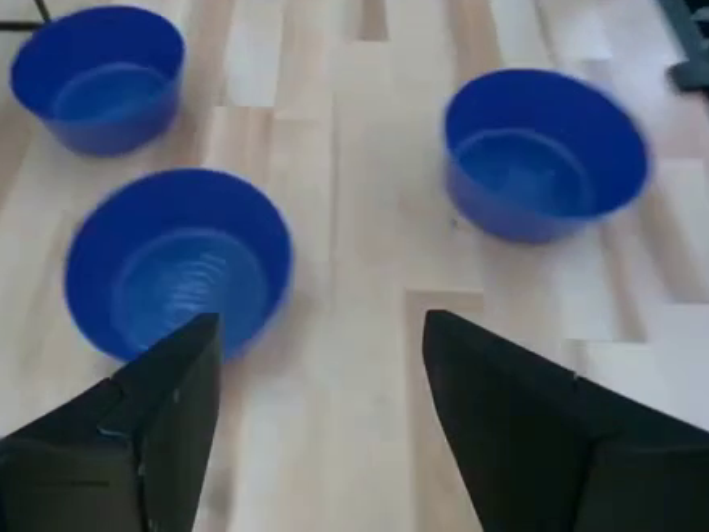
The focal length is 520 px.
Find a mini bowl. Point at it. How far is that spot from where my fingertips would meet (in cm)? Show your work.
Where the fingertips would meet: at (329, 338), depth ≈ 11.0 cm
Mini bowl: at (182, 242), depth ≈ 32.4 cm
Ahead = object depth - fingertip depth = 32.4 - 11.0 = 21.4 cm
Right of the fingertips ≈ -7.1 cm
Down from the fingertips ≈ -2.2 cm
Distance = √(ahead² + right² + down²) = √(21.4² + (-7.1)² + (-2.2)²) = 22.7 cm
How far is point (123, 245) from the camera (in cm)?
31.0
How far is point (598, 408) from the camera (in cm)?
6.5
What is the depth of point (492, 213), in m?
0.31
